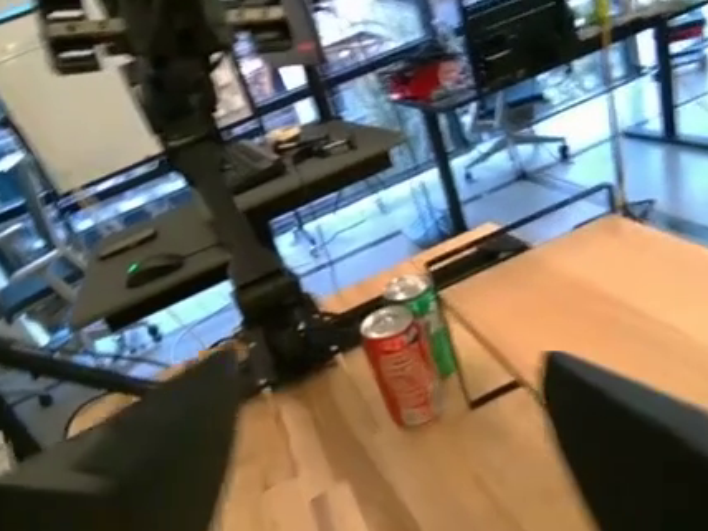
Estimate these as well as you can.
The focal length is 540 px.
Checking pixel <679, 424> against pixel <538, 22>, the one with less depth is pixel <679, 424>.
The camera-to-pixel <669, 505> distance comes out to 2.8 inches.
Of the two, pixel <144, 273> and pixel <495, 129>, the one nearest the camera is pixel <144, 273>.
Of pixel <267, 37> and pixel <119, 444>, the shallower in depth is pixel <119, 444>.
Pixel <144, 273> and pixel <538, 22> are 76.8 inches apart.
